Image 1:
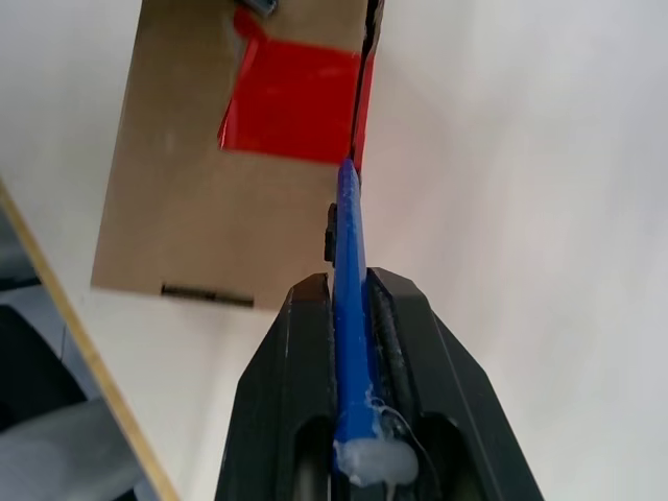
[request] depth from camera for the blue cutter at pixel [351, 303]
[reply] 7.3 centimeters
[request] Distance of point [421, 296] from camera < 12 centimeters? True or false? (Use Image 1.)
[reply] True
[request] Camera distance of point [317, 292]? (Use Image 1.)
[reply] 7.6 centimeters
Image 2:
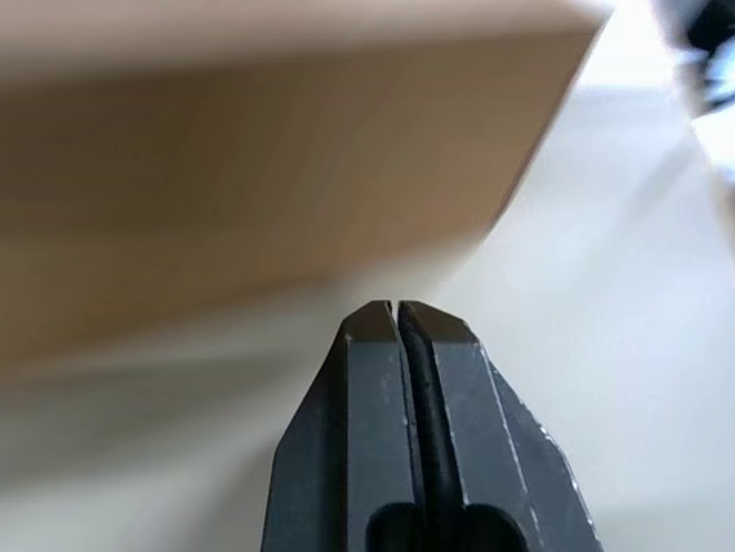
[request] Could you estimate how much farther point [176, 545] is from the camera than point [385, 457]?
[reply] 2.2 centimeters
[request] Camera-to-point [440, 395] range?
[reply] 6.8 centimeters
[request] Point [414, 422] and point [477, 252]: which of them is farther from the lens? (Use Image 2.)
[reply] Point [477, 252]
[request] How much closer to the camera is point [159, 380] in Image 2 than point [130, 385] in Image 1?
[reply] 11.2 centimeters
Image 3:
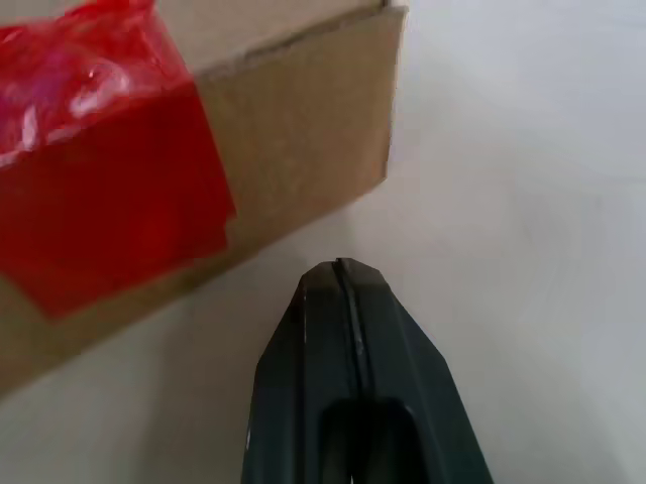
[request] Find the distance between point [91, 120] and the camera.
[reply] 6.3 centimeters
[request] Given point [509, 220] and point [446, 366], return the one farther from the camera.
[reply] Point [509, 220]
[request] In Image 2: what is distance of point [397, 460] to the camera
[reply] 6.0 centimeters
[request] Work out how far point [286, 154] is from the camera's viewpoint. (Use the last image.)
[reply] 9.2 centimeters
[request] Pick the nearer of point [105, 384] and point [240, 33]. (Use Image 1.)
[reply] Point [240, 33]
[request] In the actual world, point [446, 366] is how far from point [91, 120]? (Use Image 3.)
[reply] 6.9 centimeters
